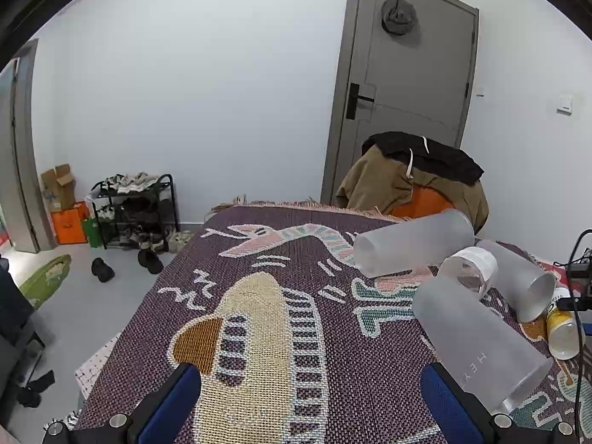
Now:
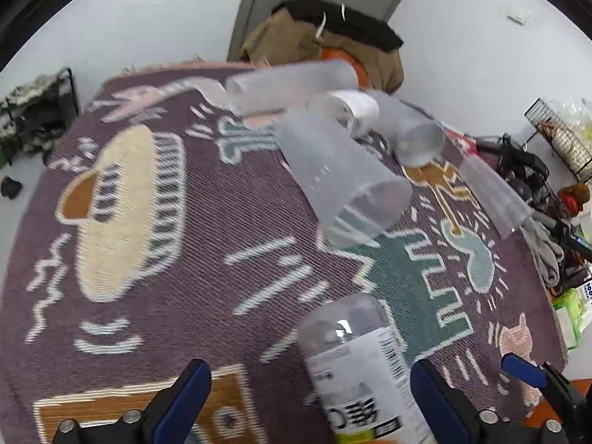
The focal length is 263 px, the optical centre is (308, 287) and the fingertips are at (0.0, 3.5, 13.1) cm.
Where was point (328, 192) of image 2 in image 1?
[486, 383]
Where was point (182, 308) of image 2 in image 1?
out of view
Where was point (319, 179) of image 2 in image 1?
[476, 368]
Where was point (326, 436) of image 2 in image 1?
out of view
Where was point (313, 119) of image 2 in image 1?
[459, 297]
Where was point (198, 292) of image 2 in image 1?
out of view
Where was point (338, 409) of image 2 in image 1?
out of view
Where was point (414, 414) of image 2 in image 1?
out of view
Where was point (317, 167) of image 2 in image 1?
[472, 354]
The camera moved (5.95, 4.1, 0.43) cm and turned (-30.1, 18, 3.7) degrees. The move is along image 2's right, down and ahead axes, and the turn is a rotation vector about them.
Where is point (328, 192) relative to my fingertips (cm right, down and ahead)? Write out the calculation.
Same point in image 1: (486, 383)
Lens distortion: too large to triangulate
Depth: about 18.7 cm
Right of the camera: about 1.5 cm
Down from the camera: about -7.1 cm
From the fingertips = (right, down, depth) - fingertips = (1.5, -7.1, 18.7) - (0.0, 3.5, 13.1) = (1.5, -10.6, 5.6) cm
Is that point where the fingertips would close? no
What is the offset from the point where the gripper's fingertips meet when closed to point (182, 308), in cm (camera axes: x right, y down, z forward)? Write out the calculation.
Same point in image 1: out of view, so can't triangulate
Depth: about 17.3 cm
Right of the camera: about -9.0 cm
Down from the camera: about 1.5 cm
From the fingertips = (right, down, depth) - fingertips = (-9.0, 1.5, 17.3) - (0.0, 3.5, 13.1) = (-9.0, -2.0, 4.2) cm
Is that point where the fingertips would close? no
